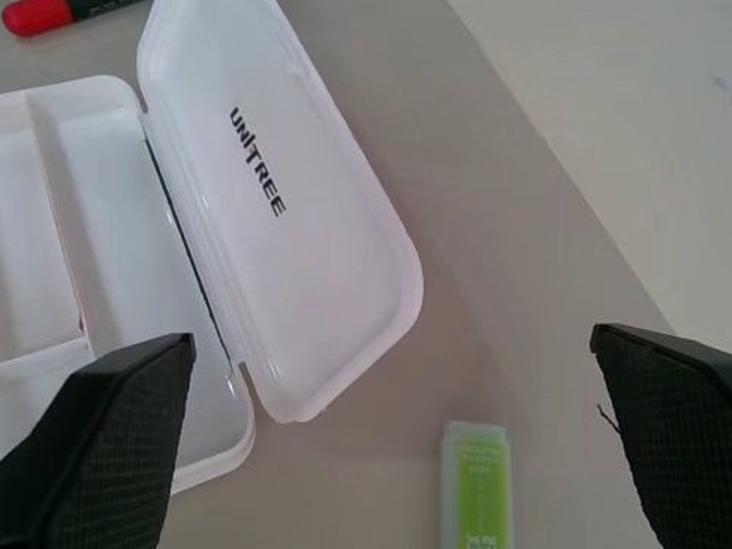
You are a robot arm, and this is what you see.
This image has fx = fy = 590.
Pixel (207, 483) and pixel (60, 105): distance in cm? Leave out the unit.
19.6
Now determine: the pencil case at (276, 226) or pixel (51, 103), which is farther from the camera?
pixel (51, 103)
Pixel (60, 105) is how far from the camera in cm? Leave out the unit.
28.0
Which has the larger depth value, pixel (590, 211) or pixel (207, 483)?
pixel (590, 211)
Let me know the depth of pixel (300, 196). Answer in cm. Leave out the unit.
19.1
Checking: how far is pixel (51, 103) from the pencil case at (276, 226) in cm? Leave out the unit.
15.6
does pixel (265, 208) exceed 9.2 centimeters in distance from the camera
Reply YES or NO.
YES
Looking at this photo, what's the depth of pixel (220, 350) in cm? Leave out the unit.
23.3
